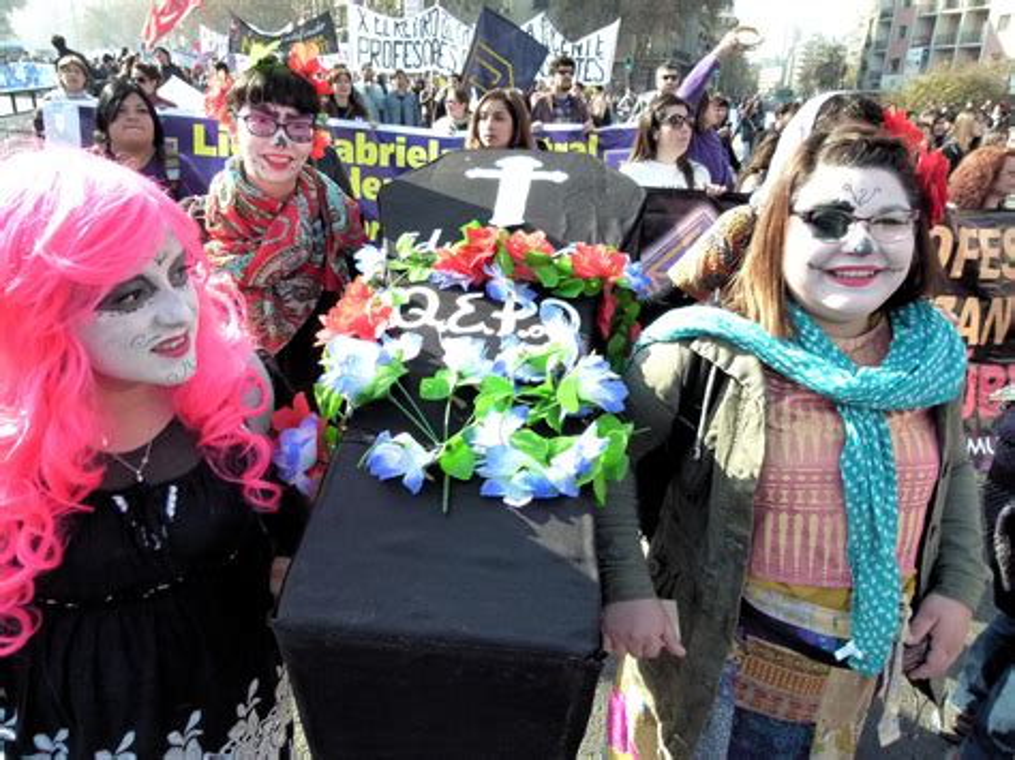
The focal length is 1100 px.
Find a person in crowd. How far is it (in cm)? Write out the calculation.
Location: (281, 219)
Edges: (264, 61), (298, 386)
Apparent size = √((298 - 264)² + (386 - 61)²) = 327 px
Actual size ≈ 65.5 cm
Depth = focal length × actual size / apparent size = 1100 × 65.5 / 327 = 220.3 cm
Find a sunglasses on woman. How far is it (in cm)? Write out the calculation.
Location: (846, 219)
Edges: (793, 215), (911, 225)
Apparent size = √((911 - 793)² + (225 - 215)²) = 118 px
Actual size ≈ 14.9 cm
Depth = focal length × actual size / apparent size = 1100 × 14.9 / 118 = 138.9 cm
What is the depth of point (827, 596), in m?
1.443
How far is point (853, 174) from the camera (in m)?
1.371
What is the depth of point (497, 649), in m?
1.111
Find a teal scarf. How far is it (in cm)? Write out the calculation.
Location: (864, 427)
Edges: (795, 307), (881, 666)
Apparent size = √((881 - 795)² + (666 - 307)²) = 369 px
Actual size ≈ 46.8 cm
Depth = focal length × actual size / apparent size = 1100 × 46.8 / 369 = 139.5 cm
